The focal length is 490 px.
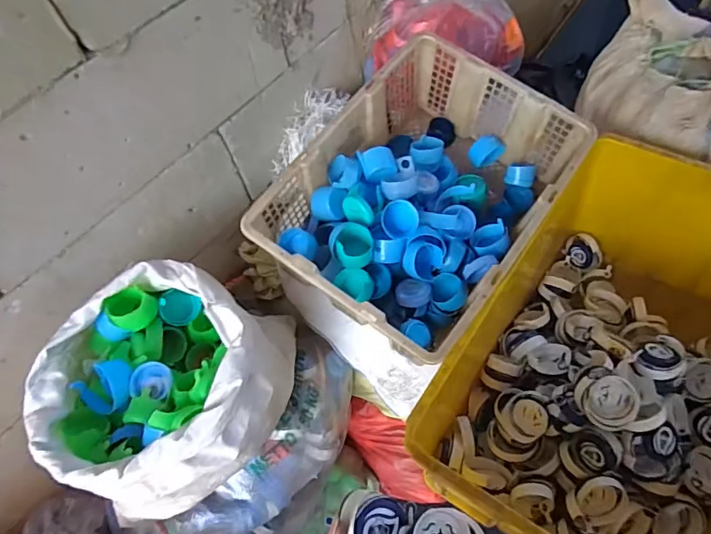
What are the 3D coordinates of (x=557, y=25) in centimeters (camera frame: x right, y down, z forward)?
(88.4, -105.0, 209.5)

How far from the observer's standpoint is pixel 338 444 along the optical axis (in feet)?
3.35

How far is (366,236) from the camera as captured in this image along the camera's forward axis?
745 millimetres

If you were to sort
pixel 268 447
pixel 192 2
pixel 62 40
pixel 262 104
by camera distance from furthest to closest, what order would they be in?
pixel 262 104 → pixel 268 447 → pixel 192 2 → pixel 62 40

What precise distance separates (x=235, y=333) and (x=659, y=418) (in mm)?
596

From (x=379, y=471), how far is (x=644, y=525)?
650 millimetres

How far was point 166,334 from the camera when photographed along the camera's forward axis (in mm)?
814

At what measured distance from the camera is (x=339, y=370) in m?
0.98

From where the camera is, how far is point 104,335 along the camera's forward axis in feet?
2.55

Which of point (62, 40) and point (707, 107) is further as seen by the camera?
point (707, 107)

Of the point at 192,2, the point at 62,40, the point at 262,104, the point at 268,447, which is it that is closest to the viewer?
the point at 62,40

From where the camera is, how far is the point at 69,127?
2.274 ft

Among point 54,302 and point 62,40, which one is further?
point 54,302

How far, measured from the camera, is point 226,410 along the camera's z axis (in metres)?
0.64

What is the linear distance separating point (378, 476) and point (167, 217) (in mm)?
773

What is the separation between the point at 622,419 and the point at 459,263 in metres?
0.32

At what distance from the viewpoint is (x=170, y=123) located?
80.9 cm

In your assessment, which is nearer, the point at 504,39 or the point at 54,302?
the point at 54,302

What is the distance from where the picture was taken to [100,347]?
79.1cm

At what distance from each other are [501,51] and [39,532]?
1.32 meters

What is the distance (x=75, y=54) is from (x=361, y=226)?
1.380 ft

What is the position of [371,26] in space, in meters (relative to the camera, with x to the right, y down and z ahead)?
(0.038, -0.520, 1.080)

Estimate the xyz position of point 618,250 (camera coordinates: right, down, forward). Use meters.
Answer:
(0.566, -0.036, 1.000)
